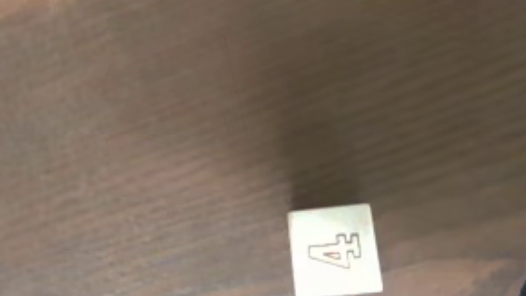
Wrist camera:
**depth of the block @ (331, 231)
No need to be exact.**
0.21 m

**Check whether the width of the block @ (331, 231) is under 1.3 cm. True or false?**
False

